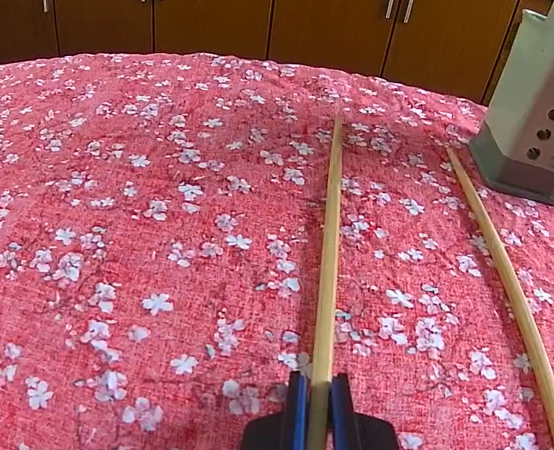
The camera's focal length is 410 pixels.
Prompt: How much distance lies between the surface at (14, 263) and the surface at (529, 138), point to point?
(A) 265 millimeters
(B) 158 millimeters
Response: A

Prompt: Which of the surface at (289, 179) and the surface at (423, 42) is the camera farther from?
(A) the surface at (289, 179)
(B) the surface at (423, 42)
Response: B

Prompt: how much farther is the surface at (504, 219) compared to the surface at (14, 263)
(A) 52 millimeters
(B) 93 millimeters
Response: A

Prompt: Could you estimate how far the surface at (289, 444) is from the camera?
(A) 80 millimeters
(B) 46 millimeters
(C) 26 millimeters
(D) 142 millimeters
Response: A

